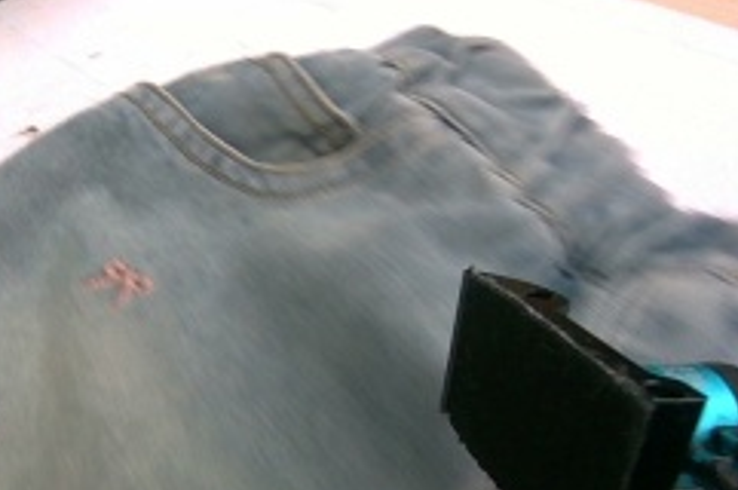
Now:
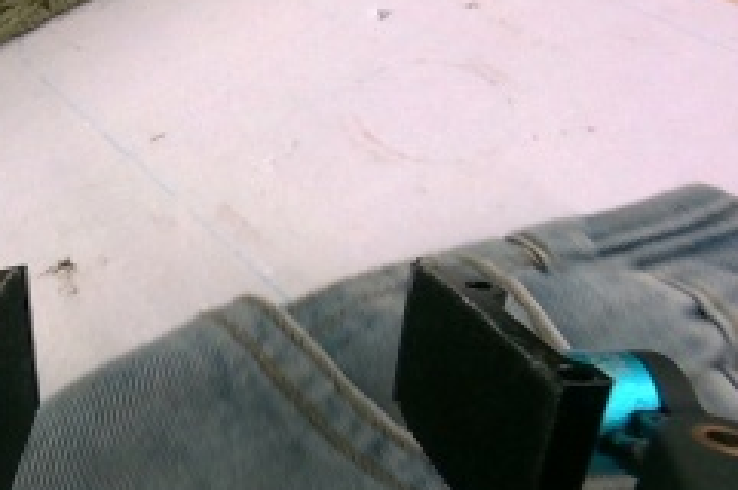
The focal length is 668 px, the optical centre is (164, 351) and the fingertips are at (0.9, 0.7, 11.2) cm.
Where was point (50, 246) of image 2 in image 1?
[20, 119]
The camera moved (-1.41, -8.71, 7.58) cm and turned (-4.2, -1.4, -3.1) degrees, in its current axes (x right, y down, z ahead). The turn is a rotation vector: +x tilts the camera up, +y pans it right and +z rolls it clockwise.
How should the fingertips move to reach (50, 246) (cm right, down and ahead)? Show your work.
Match in image 1: (20, 119)
Lens distortion: small
Without the rotation = (20, 119) rotated by (4.2, 1.4, 3.1) degrees = (47, 57)
Disparity in y = 57 − 246 = -189 px
Pixels from centre = 57 − 351 = -294 px
Depth = (focal length × move down − pixels from centre × move ahead) / disparity = (668 × (-8.71) − (-294) × 7.58) / (-189) = (-5818.28 − (-2228.52)) / (-189) = -3589.76 / (-189) = 19.0 cm
Right of the camera = (x − centre x) × depth / focal length = (50 − 164) × 19.0 / 668 = -3.2 cm
Down from the camera = (y − centre y) × depth / focal length = (246 − 351) × 19.0 / 668 = -3.0 cm
Offset = (right, down, depth) − fingertips = (-3.2, -3.0, 19.0) − (0.9, 0.7, 11.2) = (-4.1, -3.7, 7.8) cm
Is that point where the fingertips would close? no
